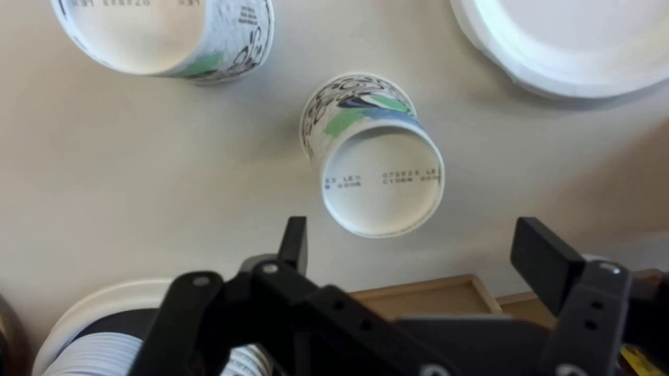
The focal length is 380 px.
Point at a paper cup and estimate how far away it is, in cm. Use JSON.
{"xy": [370, 149], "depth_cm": 16.8}
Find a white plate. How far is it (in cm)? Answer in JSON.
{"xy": [577, 48], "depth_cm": 26.8}
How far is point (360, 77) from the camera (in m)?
0.26
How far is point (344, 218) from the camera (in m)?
0.18
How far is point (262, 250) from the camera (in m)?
0.32
